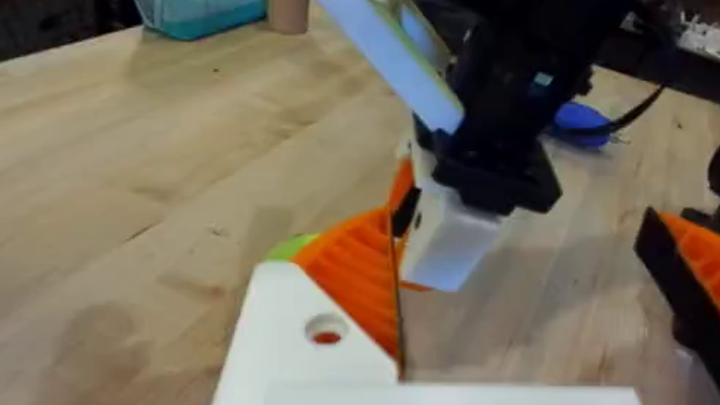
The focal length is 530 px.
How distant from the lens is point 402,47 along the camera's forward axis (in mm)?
184

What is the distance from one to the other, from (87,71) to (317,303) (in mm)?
588

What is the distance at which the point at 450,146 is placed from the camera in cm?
19.8

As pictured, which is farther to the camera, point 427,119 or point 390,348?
point 427,119

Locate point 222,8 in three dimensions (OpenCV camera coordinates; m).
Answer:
(-0.175, -0.248, 0.692)

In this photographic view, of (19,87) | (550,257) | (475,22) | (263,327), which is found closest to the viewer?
(263,327)

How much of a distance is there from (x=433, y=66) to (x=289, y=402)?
145 millimetres

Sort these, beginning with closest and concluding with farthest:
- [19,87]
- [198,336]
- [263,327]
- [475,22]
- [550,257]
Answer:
[263,327] < [475,22] < [198,336] < [550,257] < [19,87]

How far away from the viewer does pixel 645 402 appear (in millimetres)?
335

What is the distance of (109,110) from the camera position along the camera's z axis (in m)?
0.529

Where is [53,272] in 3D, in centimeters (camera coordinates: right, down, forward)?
(-19.9, 4.5, 36.3)

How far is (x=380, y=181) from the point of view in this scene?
19.32 inches

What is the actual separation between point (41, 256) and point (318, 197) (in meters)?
0.203

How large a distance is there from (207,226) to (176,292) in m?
0.067

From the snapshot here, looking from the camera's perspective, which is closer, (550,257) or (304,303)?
(304,303)

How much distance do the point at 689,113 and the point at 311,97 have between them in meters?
0.547

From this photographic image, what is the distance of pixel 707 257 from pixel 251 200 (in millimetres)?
369

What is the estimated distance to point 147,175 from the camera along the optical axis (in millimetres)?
455

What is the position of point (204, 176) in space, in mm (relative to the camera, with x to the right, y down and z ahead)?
(-131, -22, 462)

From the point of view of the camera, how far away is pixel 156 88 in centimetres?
57.2

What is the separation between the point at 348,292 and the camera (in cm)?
10.5

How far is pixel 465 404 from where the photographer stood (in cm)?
7.1

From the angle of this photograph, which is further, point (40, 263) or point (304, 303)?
point (40, 263)
